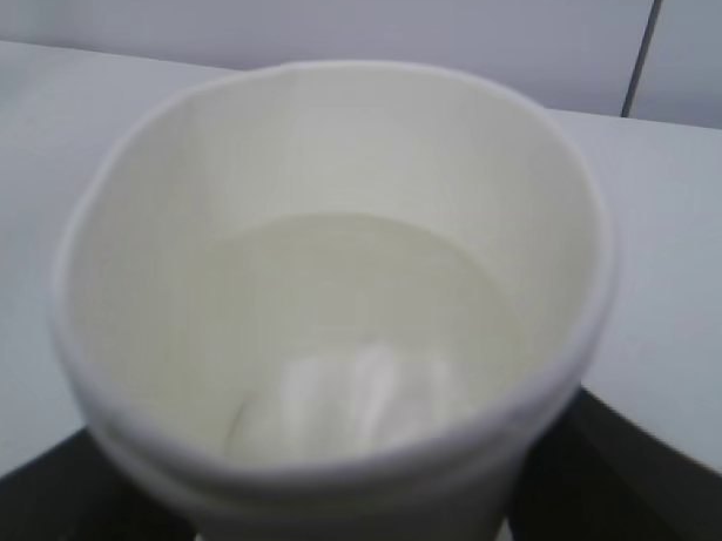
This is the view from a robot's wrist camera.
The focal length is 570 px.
Q: How far is pixel (566, 96) to pixel (0, 411), in centimeters? Tell me briefly.
A: About 28.3 centimetres apart.
Q: Where along the depth axis is pixel (0, 411), counting from the camera, in centimeters? Tell me briefly.
A: It's 15.5 centimetres away.
Q: I'd like the distance from the camera to pixel (328, 15). (Unit: centimeters) Tell me briefly.
A: Maybe 31.5 centimetres.
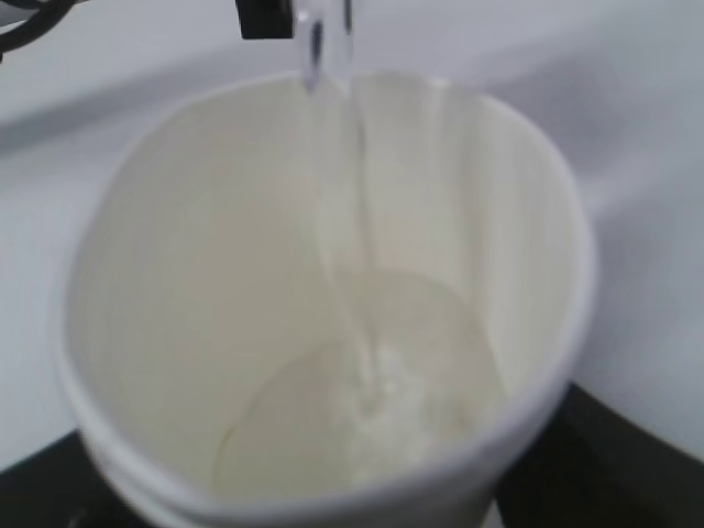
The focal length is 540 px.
Q: How far is pixel (239, 47) to pixel (668, 76), in centimeters? Tell me briefly.
A: About 31.6 centimetres apart.
Q: Where along the depth axis is pixel (688, 226), counting from the camera, in centimeters? Tell me briefly.
A: It's 22.4 centimetres away.
Q: I'd like the distance from the camera to pixel (426, 61). (Unit: centimeters) Tell me briefly.
A: Maybe 37.6 centimetres.
